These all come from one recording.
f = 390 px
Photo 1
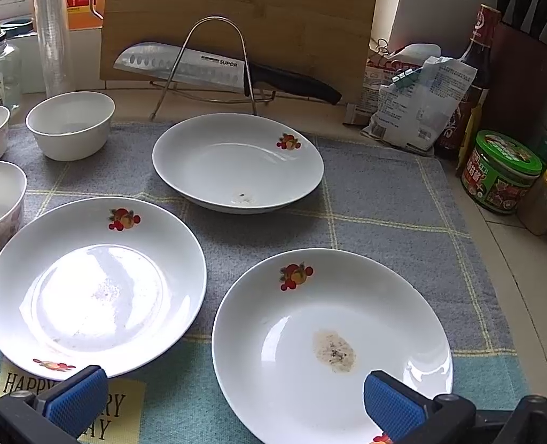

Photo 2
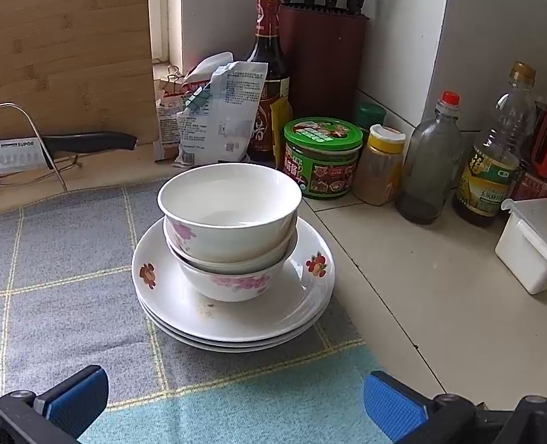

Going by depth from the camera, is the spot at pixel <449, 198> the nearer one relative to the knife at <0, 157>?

No

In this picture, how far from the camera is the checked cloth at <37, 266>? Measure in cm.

38.3 centimeters

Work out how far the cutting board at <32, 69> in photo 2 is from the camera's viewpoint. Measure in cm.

42.2 centimeters

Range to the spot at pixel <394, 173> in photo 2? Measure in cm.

50.4 centimeters

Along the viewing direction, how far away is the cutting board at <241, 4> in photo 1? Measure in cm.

46.2 centimeters

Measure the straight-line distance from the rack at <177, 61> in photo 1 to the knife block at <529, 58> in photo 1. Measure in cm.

49.1 centimeters

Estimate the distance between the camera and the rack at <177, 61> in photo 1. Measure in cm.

47.5 centimeters

